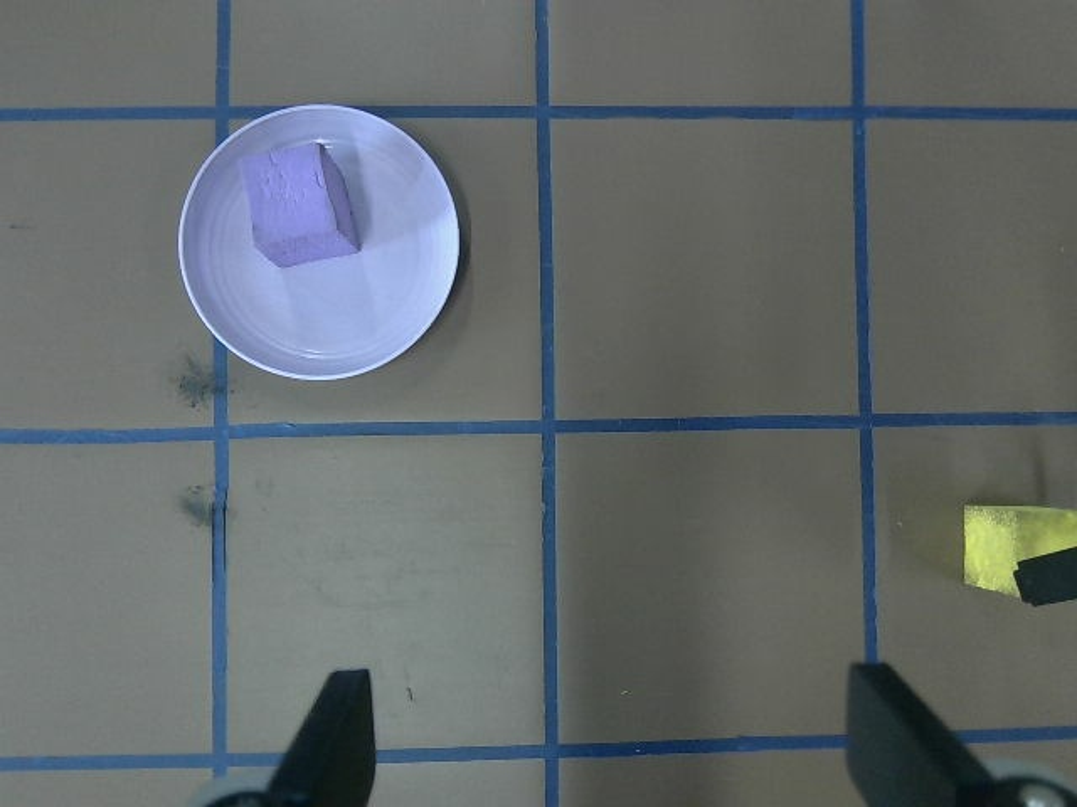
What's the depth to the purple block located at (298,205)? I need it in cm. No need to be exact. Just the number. 52
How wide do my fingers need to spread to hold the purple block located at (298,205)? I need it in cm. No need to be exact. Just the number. 7
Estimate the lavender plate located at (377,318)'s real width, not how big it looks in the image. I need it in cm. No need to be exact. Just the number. 20
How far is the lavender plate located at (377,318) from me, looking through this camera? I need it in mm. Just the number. 576
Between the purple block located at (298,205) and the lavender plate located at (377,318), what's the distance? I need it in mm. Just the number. 98
